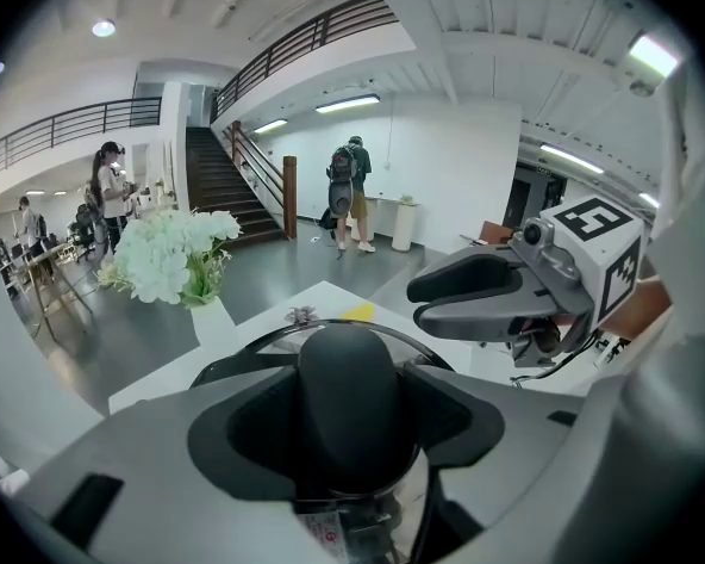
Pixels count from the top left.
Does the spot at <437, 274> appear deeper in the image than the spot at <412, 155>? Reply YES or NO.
NO.
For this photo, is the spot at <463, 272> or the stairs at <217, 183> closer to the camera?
The spot at <463, 272>.
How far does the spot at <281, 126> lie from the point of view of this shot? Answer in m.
Approx. 3.53 meters.
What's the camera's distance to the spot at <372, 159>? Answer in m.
Approx. 2.80 meters.
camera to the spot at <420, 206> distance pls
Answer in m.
Approx. 2.69 meters.
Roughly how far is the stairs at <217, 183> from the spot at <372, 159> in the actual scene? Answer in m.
Approx. 2.84 meters.
